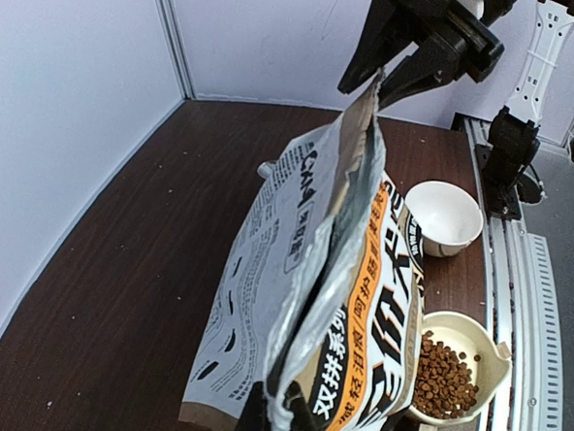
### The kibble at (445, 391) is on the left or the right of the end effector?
Right

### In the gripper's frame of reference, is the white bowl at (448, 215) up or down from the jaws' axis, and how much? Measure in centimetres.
7.8 centimetres down

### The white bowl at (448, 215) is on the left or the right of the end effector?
Right

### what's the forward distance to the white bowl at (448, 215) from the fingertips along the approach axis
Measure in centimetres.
34.9 centimetres

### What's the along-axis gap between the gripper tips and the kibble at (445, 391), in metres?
0.123 metres

